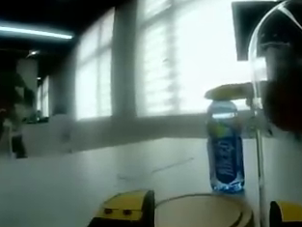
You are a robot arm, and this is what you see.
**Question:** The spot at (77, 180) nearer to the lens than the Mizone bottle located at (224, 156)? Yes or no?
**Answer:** No

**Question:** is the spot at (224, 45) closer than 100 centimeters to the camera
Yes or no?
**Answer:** No

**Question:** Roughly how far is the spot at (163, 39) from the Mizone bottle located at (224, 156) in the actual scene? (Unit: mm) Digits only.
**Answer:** 2155

